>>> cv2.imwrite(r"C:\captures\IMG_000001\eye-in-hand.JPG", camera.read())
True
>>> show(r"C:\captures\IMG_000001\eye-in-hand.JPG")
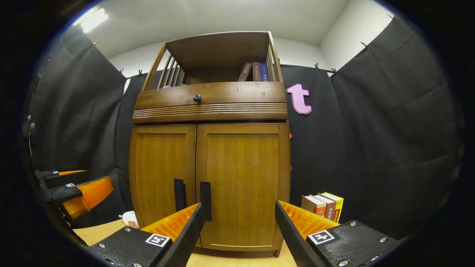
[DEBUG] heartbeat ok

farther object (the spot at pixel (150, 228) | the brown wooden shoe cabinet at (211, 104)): the brown wooden shoe cabinet at (211, 104)
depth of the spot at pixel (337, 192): 32.9 inches
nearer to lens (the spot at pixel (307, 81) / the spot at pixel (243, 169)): the spot at pixel (243, 169)
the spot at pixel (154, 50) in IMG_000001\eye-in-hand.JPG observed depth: 69.0 inches
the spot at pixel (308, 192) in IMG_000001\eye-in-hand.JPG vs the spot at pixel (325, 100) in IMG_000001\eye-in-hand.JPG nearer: the spot at pixel (308, 192) in IMG_000001\eye-in-hand.JPG
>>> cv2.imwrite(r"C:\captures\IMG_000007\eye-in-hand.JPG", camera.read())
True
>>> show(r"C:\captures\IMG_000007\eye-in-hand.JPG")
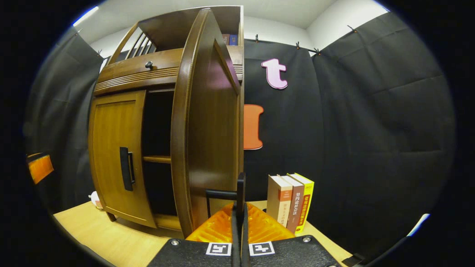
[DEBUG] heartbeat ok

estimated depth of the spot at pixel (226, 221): 3.9 inches
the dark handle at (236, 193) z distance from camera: 4.8 inches
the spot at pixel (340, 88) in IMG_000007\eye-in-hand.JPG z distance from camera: 31.8 inches
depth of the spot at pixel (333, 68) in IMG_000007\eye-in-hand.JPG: 33.1 inches
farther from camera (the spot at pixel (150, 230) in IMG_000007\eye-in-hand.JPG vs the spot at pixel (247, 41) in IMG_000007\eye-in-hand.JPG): the spot at pixel (247, 41) in IMG_000007\eye-in-hand.JPG
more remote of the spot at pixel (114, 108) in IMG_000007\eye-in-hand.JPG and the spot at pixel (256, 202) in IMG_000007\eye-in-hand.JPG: the spot at pixel (256, 202) in IMG_000007\eye-in-hand.JPG
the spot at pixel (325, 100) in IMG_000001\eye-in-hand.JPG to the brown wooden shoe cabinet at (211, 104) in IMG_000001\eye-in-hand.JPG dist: 39.7 inches
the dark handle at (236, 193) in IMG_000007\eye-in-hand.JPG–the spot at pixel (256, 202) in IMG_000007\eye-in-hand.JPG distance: 35.1 inches
